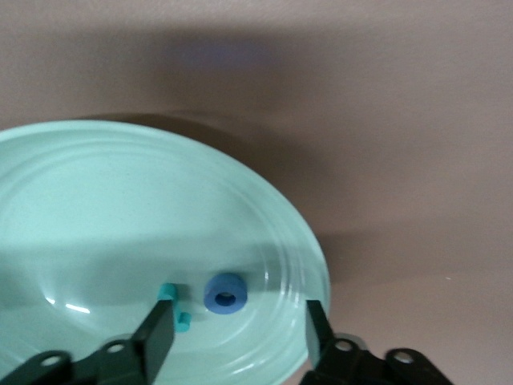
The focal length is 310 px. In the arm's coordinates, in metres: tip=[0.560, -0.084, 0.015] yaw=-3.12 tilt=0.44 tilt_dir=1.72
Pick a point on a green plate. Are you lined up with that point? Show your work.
Green plate: pixel (96, 209)
Where the gripper would land: (239, 298)
Error right in the image ≈ -0.066 m
Error up in the image ≈ 0.057 m
Image right, in the arm's axes = (cos(yaw), sin(yaw)) = (cos(-3.12), sin(-3.12)) = (-1.000, -0.022)
Image up, in the arm's axes = (-sin(yaw), cos(yaw)) = (0.022, -1.000)
Move = error right × image right + error up × image up = -0.066 × (-1.000, -0.022) + 0.057 × (0.022, -1.000) = (0.067, -0.056) m
Goal = tip + move = (0.560, -0.084) + (0.067, -0.056) = (0.627, -0.140) m
Distance to move = √(0.067² + (-0.056)²) = 0.087 m
Lined up (within 0.02 m)? 0.087 ≥ 0.02, so no
